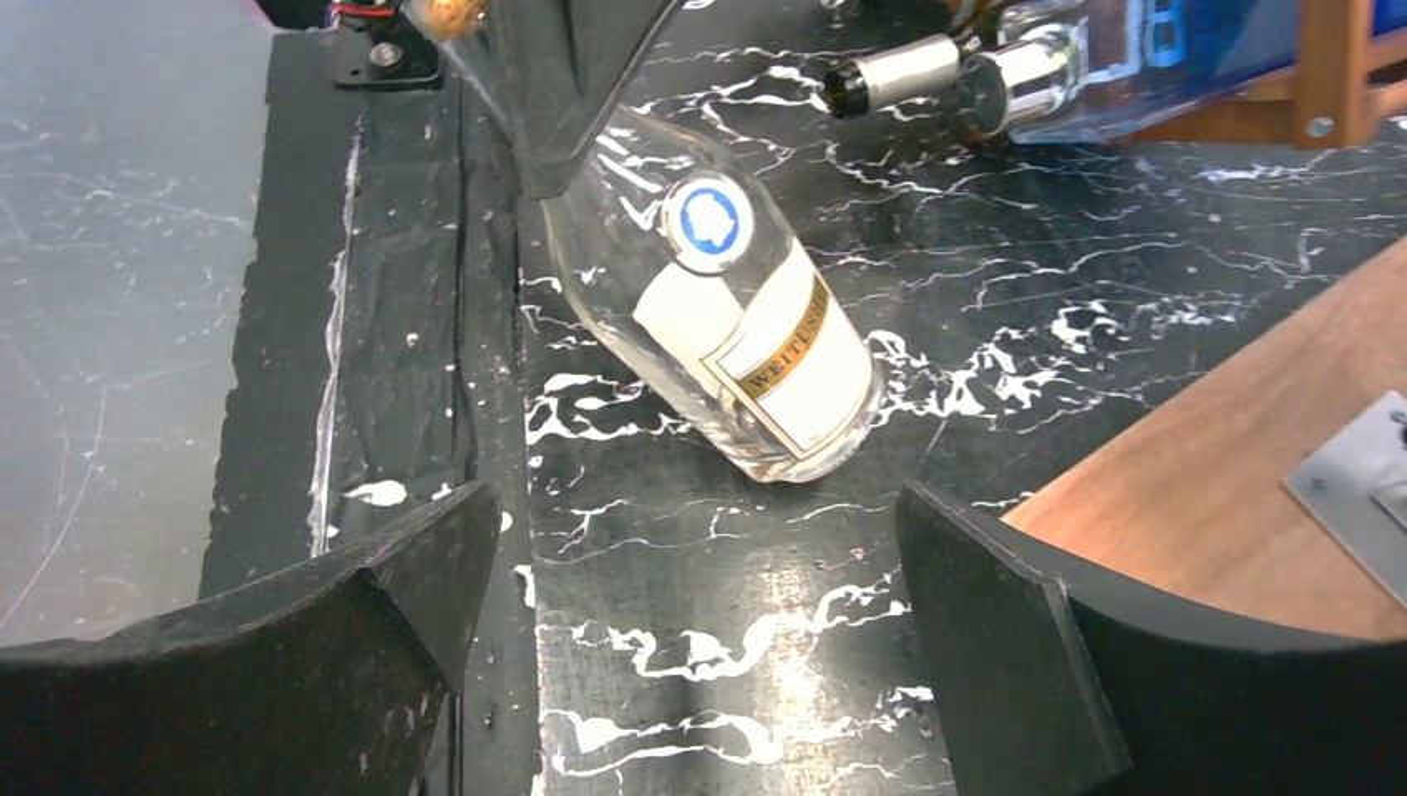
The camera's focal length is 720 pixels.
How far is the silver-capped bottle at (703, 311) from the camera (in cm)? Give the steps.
Real span ~ 8.1 cm
Edges: (640, 375), (789, 226)
Span in the image = sqrt((789 - 640)**2 + (375 - 226)**2) = 211 px
Distance = focal length * real span / span in the image = 720 * 8.1 / 211 = 27.6 cm
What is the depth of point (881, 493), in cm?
37.9
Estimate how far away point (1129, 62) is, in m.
0.351
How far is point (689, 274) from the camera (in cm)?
25.3
